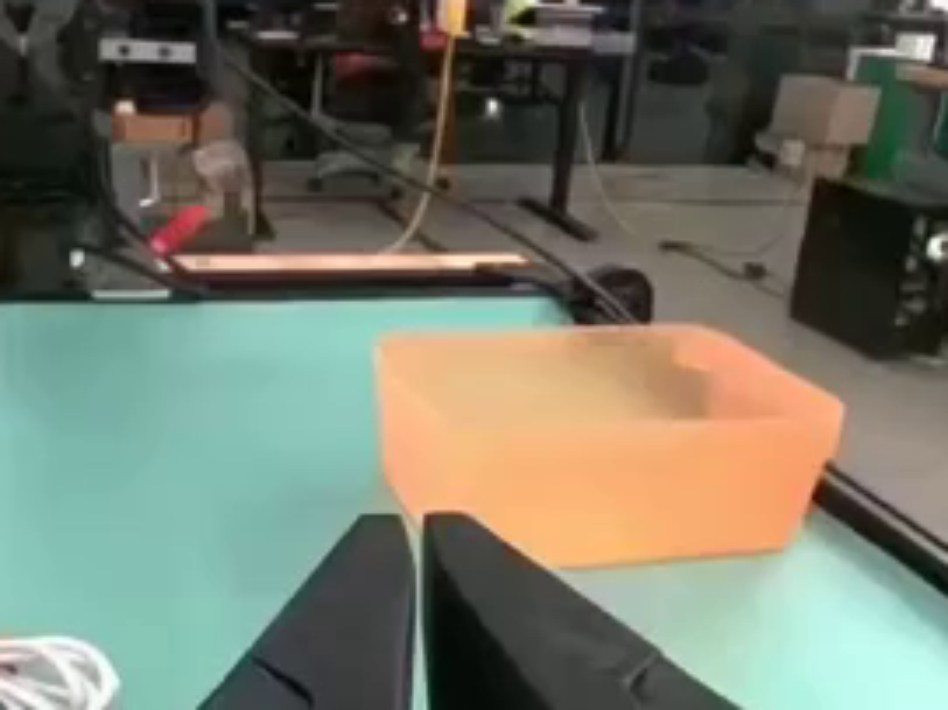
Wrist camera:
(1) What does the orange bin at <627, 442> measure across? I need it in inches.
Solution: Around 8 in, I'd say.
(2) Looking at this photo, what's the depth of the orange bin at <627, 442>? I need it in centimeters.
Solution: 46 cm from the camera.
